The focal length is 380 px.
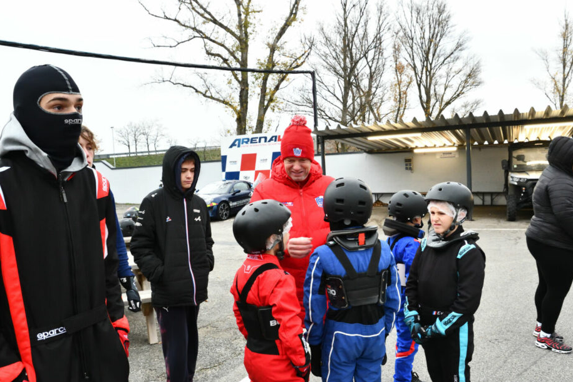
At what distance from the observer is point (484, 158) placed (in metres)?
18.2

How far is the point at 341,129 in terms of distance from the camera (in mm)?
14668

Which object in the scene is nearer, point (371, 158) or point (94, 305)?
point (94, 305)

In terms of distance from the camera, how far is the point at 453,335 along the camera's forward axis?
2.51 m

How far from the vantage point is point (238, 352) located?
170 inches

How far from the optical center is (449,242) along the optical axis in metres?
2.59

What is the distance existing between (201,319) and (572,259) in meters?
4.59

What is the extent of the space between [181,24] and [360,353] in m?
25.3

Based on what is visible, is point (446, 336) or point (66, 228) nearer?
point (66, 228)

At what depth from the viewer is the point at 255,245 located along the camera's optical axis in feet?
7.85

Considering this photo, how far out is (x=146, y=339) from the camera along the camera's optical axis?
4857 millimetres

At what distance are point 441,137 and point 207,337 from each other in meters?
15.0

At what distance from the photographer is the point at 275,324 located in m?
2.28

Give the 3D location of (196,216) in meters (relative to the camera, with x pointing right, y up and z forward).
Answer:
(-0.78, -0.22, 3.34)

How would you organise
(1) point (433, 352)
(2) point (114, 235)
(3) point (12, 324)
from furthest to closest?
1. (1) point (433, 352)
2. (2) point (114, 235)
3. (3) point (12, 324)

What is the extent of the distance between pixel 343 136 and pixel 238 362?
494 inches

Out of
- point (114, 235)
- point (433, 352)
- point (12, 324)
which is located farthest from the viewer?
point (433, 352)

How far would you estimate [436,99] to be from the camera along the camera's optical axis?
98.0 ft

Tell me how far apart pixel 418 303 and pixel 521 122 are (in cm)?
1234

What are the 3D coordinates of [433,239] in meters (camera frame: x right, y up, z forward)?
(1.06, -0.35, 2.72)

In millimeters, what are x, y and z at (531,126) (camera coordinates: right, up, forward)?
(8864, 2336, 13621)

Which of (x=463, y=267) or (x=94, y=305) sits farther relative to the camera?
(x=463, y=267)

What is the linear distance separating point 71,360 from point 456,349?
2.27 meters
